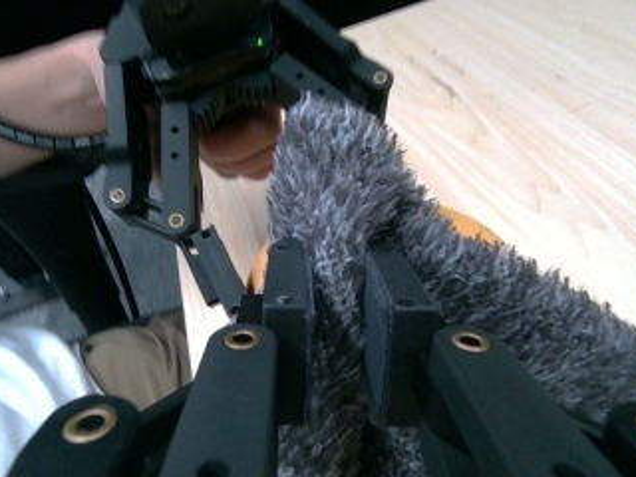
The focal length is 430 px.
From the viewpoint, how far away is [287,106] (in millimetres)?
168

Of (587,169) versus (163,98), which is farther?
(587,169)

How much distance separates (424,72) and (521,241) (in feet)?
0.731

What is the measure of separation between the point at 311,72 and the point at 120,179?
0.081 meters

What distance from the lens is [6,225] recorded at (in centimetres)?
40.7

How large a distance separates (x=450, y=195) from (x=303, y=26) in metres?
0.179

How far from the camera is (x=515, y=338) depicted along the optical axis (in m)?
0.099

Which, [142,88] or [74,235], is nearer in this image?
[142,88]

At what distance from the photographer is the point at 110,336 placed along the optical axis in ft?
1.195

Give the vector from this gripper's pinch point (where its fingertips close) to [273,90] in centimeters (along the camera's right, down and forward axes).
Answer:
(-1.8, -6.4, 5.4)

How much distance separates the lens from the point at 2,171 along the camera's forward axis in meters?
0.337

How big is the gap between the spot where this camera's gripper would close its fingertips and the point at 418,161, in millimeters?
245

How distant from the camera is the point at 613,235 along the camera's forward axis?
26.3cm

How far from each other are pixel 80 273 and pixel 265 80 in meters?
0.411

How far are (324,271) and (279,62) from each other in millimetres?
106

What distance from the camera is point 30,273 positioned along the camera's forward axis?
1.312m

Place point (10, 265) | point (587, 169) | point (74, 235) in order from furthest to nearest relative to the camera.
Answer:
1. point (10, 265)
2. point (74, 235)
3. point (587, 169)

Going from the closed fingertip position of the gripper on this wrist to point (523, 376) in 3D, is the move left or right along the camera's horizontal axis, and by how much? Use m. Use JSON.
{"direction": "right", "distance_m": 0.027}

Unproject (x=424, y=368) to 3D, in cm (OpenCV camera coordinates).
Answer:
(1.6, 2.0, 6.8)

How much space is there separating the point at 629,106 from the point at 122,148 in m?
0.362

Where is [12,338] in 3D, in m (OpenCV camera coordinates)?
(-0.262, 0.086, 0.352)

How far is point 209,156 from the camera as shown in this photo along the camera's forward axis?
194mm

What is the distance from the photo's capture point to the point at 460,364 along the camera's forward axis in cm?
6.2

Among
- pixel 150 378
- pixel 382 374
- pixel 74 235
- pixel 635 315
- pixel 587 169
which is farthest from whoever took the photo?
pixel 74 235

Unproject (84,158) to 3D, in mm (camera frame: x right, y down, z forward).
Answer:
(-193, -67, 343)

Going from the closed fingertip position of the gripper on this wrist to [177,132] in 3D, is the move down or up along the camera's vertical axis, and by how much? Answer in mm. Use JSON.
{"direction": "up", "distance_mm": 45}

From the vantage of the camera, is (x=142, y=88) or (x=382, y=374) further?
(x=142, y=88)
